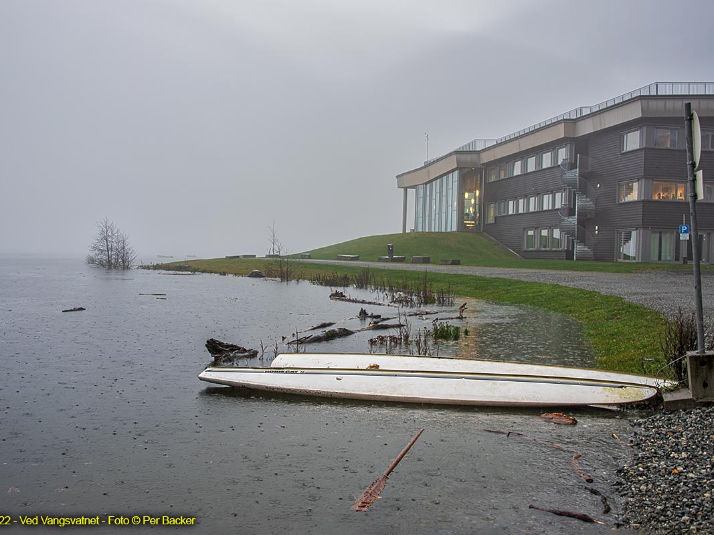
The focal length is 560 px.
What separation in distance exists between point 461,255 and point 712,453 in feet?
166

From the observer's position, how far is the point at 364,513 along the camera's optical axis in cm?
477

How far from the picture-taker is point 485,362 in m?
9.59

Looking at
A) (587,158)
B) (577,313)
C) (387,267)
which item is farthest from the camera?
(587,158)

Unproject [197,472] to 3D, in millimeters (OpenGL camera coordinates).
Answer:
(-1622, -2089, -5695)

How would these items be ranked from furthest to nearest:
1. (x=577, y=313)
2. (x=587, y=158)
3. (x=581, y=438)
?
1. (x=587, y=158)
2. (x=577, y=313)
3. (x=581, y=438)

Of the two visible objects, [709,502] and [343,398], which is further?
[343,398]

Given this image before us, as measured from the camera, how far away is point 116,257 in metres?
60.8

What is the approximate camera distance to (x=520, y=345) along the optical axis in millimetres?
12478

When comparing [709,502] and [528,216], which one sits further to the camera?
[528,216]

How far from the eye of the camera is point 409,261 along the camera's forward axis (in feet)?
165

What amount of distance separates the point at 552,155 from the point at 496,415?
4747 cm

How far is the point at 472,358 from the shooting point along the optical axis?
35.8 ft

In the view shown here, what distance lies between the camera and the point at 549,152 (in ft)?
168

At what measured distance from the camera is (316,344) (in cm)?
1321

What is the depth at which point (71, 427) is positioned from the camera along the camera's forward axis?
283 inches

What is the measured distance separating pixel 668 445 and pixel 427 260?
40.1 metres

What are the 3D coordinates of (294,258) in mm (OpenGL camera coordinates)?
(-6637, 947, -59144)

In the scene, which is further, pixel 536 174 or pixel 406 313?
pixel 536 174

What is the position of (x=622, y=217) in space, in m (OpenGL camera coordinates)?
(20.22, 3.79, -43.17)

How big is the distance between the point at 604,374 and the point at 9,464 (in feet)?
26.0

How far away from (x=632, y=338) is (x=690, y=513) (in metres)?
8.40

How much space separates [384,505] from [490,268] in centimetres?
3264
